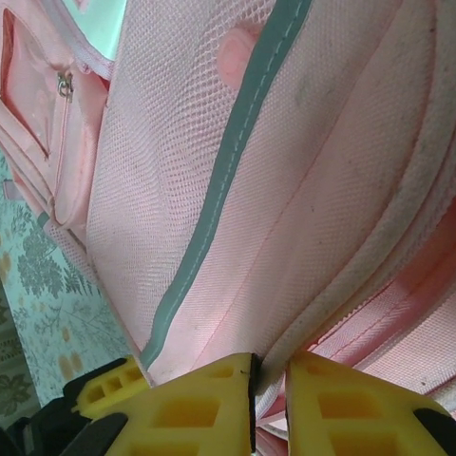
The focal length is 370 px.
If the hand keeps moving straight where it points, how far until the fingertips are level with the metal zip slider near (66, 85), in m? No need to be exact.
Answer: Approx. 0.15 m
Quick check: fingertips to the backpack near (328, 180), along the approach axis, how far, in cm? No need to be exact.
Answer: Approx. 2 cm
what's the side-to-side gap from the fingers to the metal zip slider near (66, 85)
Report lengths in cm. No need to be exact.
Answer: Left 11 cm
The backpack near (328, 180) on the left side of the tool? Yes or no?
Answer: No
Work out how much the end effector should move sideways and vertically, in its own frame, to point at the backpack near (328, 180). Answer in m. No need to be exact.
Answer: Right 0.01 m / up 0.04 m
